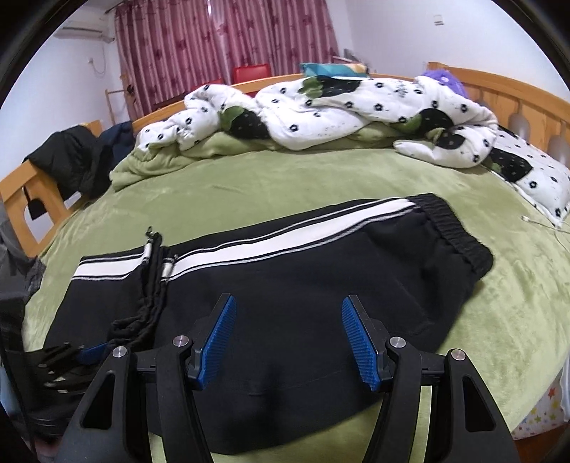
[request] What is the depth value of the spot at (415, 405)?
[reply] ~4.3 cm
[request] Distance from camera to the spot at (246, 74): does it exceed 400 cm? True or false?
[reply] false
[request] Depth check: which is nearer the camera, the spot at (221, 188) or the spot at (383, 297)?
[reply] the spot at (383, 297)
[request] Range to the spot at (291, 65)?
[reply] ~174.8 cm
